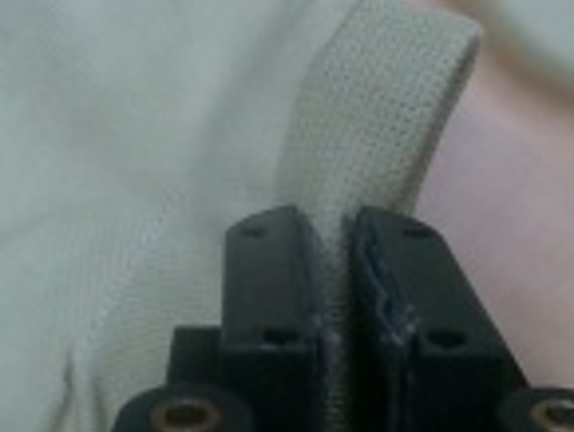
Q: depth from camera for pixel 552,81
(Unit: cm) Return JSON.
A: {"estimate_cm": 15.2}
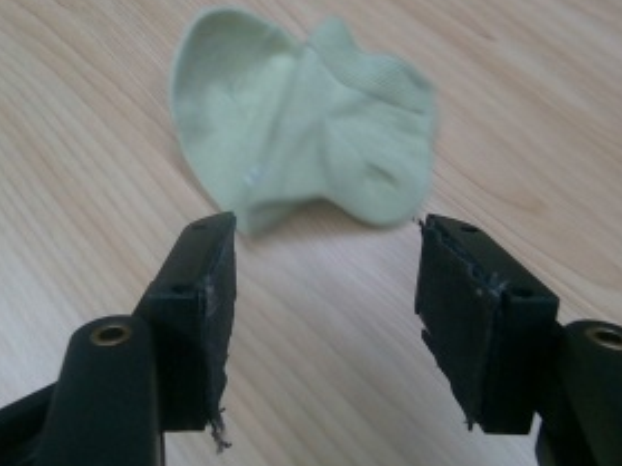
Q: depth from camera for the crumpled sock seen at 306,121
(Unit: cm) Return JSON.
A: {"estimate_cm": 20.1}
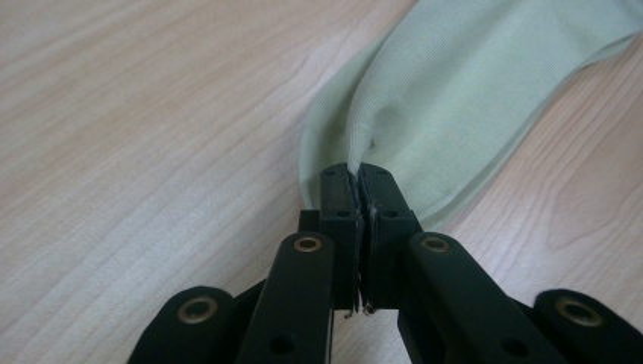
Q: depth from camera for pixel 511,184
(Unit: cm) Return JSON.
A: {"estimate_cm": 13.7}
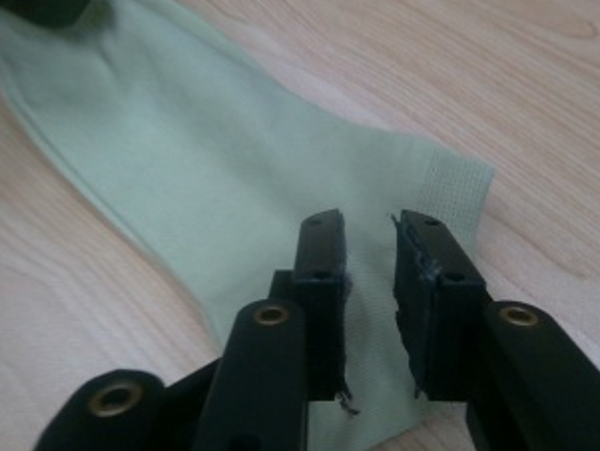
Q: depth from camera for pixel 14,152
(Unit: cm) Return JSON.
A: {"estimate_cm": 16.2}
